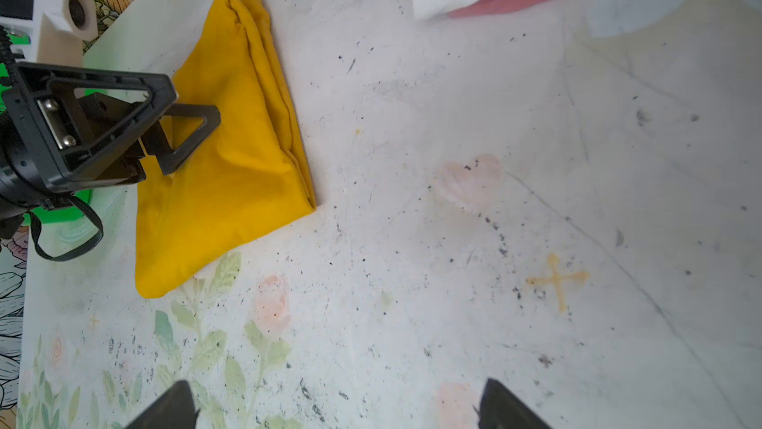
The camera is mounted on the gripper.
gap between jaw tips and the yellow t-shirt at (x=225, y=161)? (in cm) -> 23.0 centimeters
